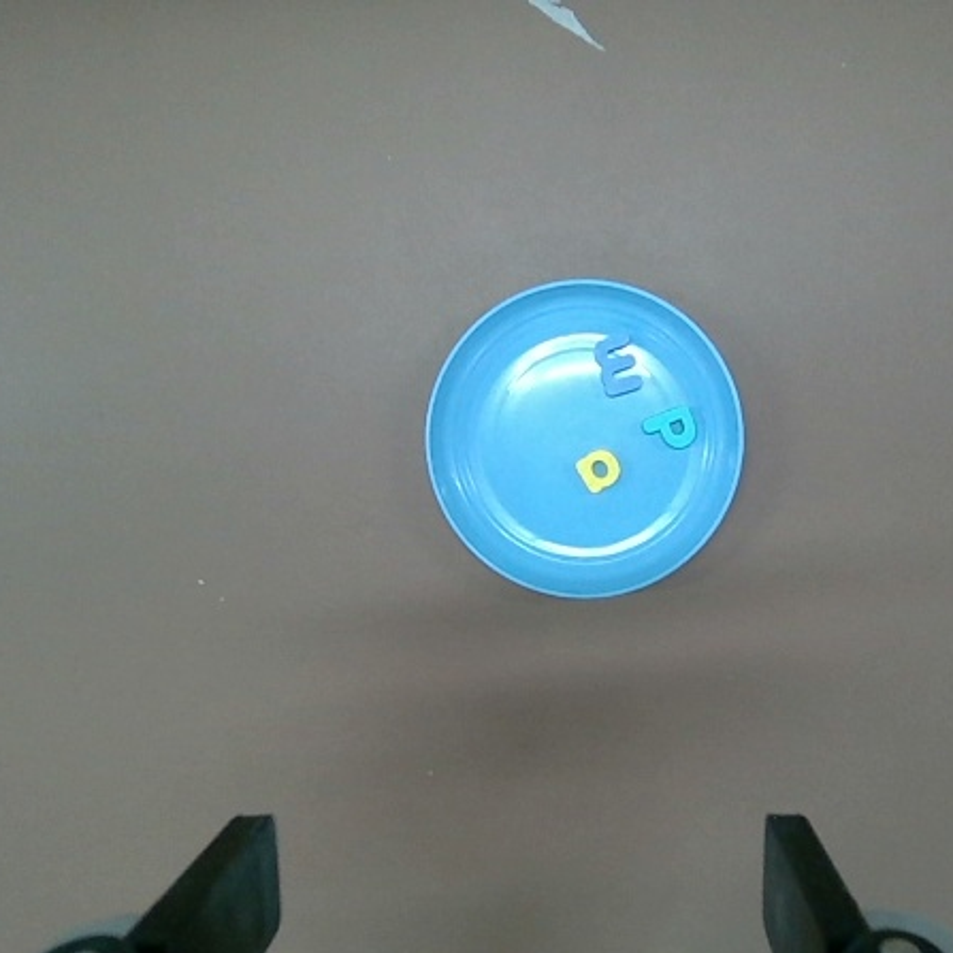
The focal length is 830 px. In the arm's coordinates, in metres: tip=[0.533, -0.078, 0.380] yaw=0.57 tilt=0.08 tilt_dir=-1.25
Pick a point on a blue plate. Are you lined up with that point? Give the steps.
Blue plate: at (585, 427)
Spot straight below the gripper: (572, 518)
Offset right in the picture ≈ 0.009 m
Offset up in the picture ≈ 0.058 m
Picture right, in the arm's axes = (cos(yaw), sin(yaw)) = (cos(0.57), sin(0.57)) = (0.842, 0.540)
Picture up, in the arm's axes = (-sin(yaw), cos(yaw)) = (-0.540, 0.842)
Move = offset right × picture right + offset up × picture up = 0.009 × (0.842, 0.540) + 0.058 × (-0.540, 0.842) = (-0.024, 0.054) m
New position = tip + move = (0.533, -0.078) + (-0.024, 0.054) = (0.509, -0.024) m
Length of the move = √((-0.024)² + 0.054²) = 0.059 m
Lined up (within 0.02 m)? 0.059 ≥ 0.02, so no
